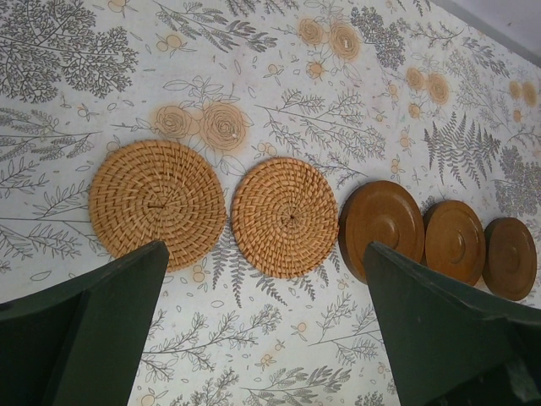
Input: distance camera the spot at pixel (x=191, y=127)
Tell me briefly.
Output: Roughly 26.3 centimeters from the viewpoint.
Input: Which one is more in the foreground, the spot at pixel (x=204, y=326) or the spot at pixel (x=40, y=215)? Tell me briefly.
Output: The spot at pixel (x=40, y=215), I think.
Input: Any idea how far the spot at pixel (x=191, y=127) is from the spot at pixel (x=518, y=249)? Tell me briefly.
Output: 44.8 centimeters or so.
